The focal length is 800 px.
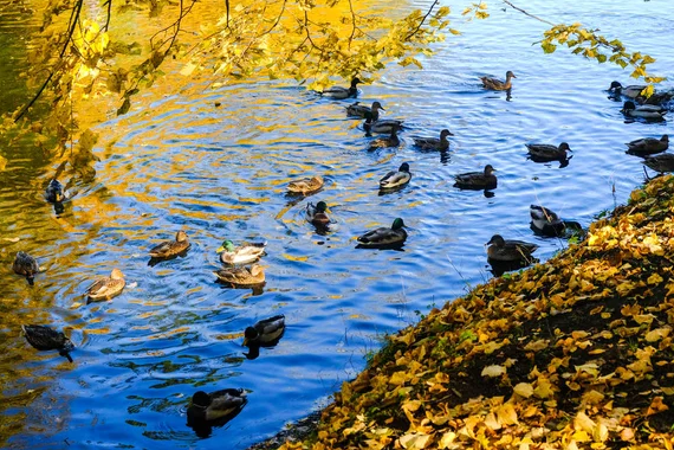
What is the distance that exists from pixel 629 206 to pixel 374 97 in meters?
12.6

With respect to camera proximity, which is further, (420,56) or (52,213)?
(420,56)

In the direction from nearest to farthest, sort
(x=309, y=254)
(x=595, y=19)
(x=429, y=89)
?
(x=309, y=254) < (x=429, y=89) < (x=595, y=19)

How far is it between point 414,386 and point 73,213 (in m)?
11.5

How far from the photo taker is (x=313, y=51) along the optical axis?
9292mm

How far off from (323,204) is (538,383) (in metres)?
9.62

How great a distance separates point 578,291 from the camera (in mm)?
7890

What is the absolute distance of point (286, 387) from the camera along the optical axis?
10478 mm

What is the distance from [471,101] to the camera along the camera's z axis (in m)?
22.0

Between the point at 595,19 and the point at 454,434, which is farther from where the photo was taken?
the point at 595,19

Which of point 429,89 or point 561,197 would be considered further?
point 429,89

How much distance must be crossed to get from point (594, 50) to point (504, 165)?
32.4 feet

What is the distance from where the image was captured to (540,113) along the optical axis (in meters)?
21.0

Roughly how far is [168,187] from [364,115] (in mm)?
5913

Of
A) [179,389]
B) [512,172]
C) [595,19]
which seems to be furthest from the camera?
[595,19]

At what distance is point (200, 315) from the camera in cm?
1241

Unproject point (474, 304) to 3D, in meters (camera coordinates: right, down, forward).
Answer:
(1.55, 0.90, 9.01)

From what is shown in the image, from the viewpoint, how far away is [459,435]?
576 cm

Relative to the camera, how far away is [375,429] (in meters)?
6.41

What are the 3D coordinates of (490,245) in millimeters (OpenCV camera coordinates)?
(2663, 360, 13927)

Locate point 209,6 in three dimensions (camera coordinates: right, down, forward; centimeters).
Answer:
(-526, -903, 3315)

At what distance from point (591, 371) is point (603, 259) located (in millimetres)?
2587

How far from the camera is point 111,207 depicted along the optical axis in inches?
653
